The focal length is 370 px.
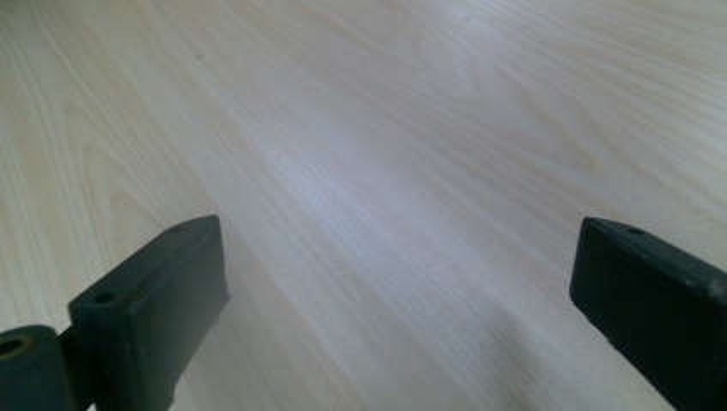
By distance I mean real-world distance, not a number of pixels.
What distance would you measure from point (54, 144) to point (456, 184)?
218 mm

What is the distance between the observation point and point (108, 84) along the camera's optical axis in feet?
0.736

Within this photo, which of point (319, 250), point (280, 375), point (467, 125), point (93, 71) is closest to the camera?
point (280, 375)

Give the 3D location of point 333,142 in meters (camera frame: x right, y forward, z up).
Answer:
(-0.014, 0.180, 0.030)

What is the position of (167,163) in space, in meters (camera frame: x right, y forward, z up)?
(-0.099, 0.188, 0.021)

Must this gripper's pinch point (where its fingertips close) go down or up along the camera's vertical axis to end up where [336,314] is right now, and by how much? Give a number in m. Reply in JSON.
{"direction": "down", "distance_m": 0.035}

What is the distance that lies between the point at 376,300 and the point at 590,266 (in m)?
0.075

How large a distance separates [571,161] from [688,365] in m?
0.109

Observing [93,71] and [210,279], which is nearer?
[210,279]

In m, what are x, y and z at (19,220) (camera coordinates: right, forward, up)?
(-0.170, 0.183, -0.007)

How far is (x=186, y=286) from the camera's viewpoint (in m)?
0.073

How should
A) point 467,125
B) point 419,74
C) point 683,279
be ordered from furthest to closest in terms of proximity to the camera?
point 419,74, point 467,125, point 683,279

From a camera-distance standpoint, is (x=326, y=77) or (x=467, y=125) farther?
(x=326, y=77)

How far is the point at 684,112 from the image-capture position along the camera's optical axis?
163 mm

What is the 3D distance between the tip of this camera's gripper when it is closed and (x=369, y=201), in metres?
0.051

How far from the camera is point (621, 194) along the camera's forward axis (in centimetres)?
14.8

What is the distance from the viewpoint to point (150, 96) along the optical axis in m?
0.214

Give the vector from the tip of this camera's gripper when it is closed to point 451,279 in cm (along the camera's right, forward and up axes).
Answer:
(2.5, 2.9, -2.2)

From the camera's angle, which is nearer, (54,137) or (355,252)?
(355,252)

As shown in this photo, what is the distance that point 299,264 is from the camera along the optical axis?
15.2cm

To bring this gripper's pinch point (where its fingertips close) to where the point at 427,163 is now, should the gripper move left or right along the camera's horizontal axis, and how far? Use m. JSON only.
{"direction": "right", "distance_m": 0.020}

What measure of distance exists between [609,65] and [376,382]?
7.15 inches

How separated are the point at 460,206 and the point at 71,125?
0.219 metres

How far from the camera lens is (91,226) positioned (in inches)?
6.90

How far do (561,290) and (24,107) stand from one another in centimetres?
30.4

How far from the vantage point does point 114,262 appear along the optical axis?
16.4 centimetres

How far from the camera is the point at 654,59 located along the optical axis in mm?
179
